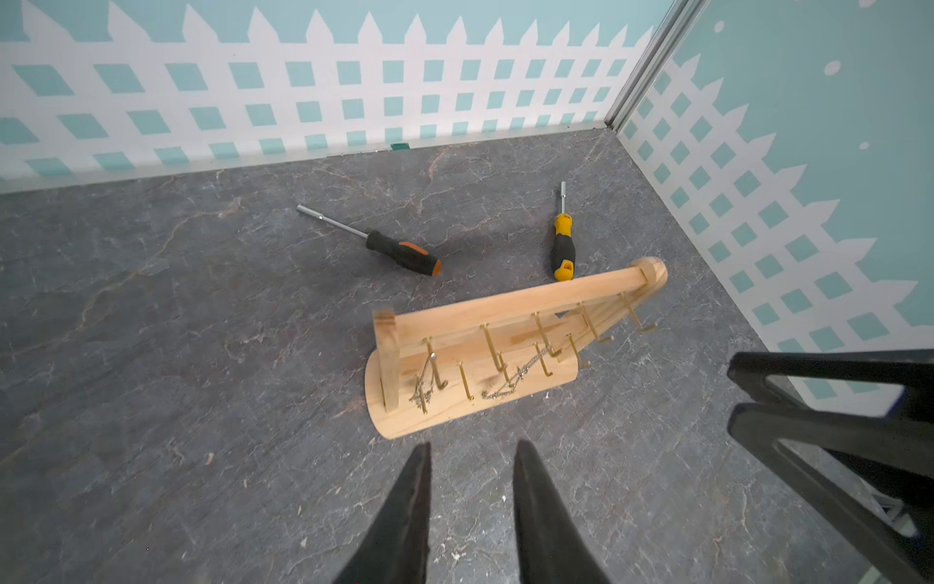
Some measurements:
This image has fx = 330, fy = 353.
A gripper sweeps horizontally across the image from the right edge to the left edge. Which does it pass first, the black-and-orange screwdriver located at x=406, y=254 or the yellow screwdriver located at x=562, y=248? the yellow screwdriver
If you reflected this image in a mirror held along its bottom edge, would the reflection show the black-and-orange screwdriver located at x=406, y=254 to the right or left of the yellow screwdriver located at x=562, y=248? left
